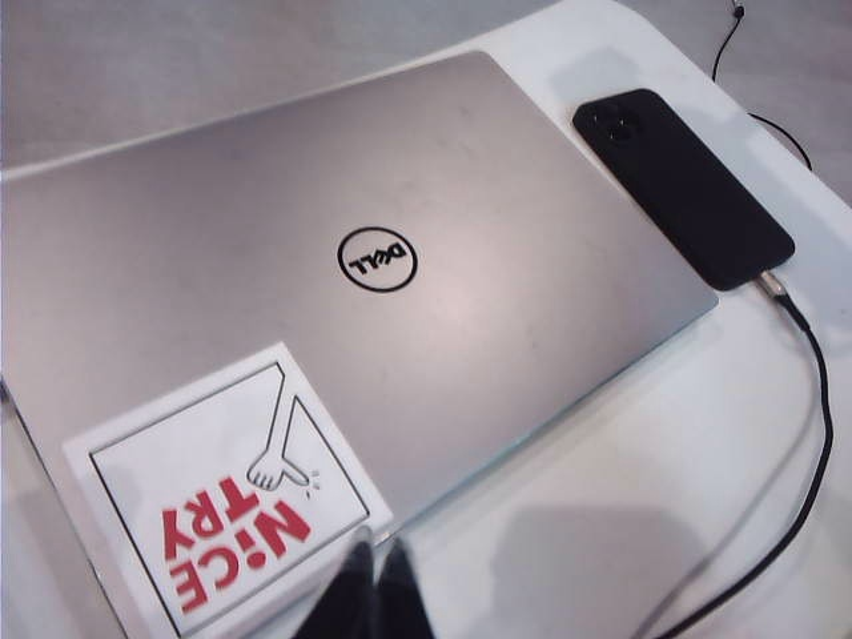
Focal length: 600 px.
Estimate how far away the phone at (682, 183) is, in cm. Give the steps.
Actual span ≈ 16.2 cm
Edge pixels: (607, 97), (760, 273)
Span in the image = √((760 - 607)² + (273 - 97)²) = 233 px
Depth = focal length · actual span / span in the image = 600 · 16.2 / 233 = 41.7 cm
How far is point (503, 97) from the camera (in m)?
0.39
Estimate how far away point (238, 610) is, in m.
0.21
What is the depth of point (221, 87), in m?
1.31
